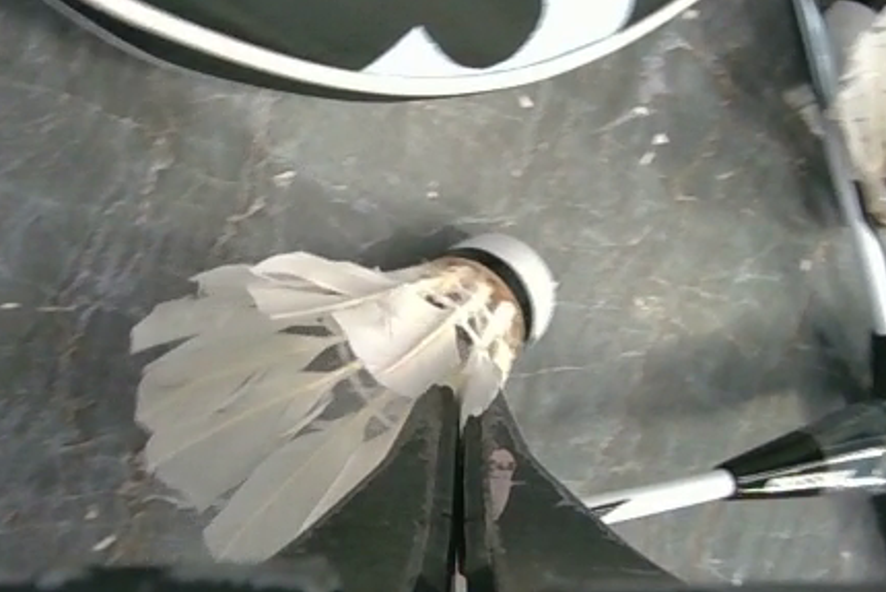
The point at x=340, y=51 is 2.5 cm above the table.
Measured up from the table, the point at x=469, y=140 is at 0.0 cm.
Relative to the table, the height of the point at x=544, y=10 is 2.2 cm.
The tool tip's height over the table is 4.9 cm.
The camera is 16.8 cm above the table.
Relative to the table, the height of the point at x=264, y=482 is 3.1 cm.
